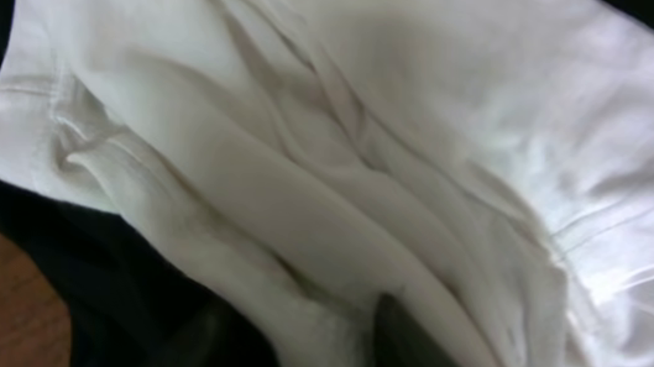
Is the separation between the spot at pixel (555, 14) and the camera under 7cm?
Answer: No.
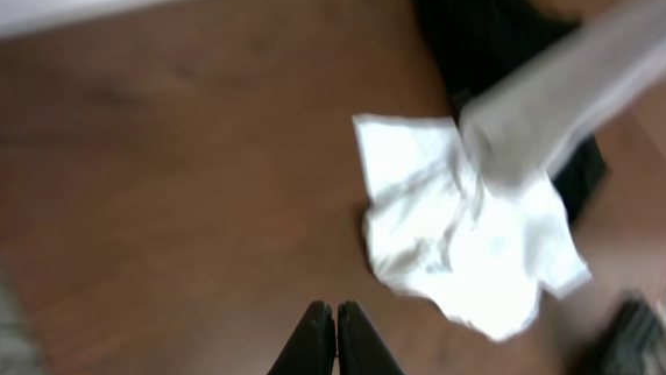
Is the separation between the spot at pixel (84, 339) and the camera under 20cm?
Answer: No.
